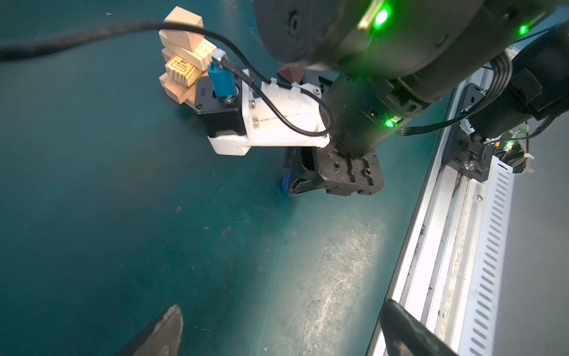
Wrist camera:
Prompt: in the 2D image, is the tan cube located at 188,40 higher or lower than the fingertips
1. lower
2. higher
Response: 2

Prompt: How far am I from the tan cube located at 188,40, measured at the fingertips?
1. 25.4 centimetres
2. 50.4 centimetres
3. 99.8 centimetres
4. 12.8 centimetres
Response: 1

